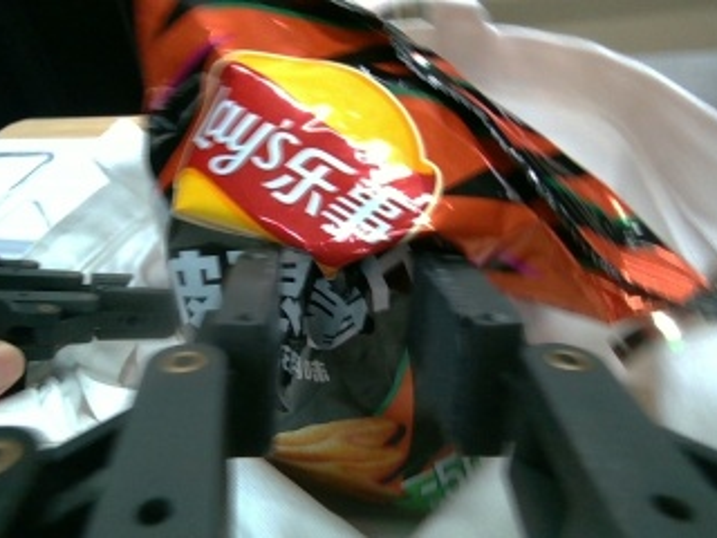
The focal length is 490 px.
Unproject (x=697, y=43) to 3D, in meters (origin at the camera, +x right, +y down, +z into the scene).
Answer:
(0.897, -0.599, 1.362)

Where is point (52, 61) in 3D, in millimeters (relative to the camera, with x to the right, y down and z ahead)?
(-869, -591, 1308)

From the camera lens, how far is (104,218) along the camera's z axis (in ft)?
0.794

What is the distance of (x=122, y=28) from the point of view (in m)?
1.295

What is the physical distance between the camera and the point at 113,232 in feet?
0.798

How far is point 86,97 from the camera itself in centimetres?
137.9

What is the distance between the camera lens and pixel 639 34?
136.6cm

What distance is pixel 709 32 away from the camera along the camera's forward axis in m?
1.339

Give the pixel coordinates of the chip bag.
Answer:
(317,158)

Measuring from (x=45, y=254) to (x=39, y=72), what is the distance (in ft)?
4.686

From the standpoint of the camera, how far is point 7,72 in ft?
4.141

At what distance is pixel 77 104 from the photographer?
4.540 ft
